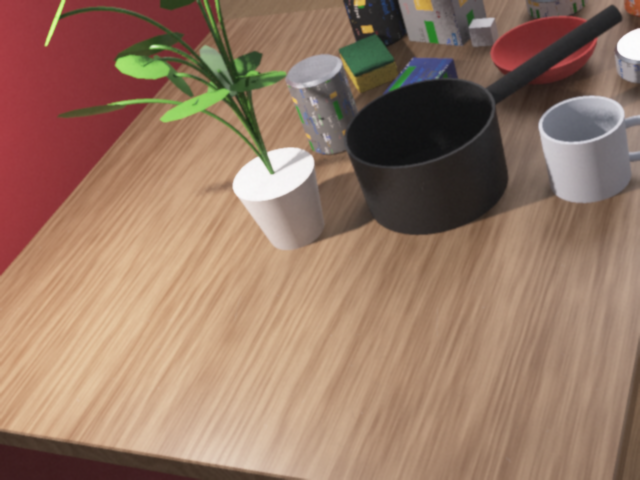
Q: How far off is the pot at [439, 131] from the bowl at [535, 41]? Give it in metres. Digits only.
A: 0.22
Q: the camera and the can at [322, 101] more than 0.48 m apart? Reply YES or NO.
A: YES
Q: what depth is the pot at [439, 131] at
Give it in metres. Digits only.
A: 1.11
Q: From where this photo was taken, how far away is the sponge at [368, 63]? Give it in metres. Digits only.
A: 1.28
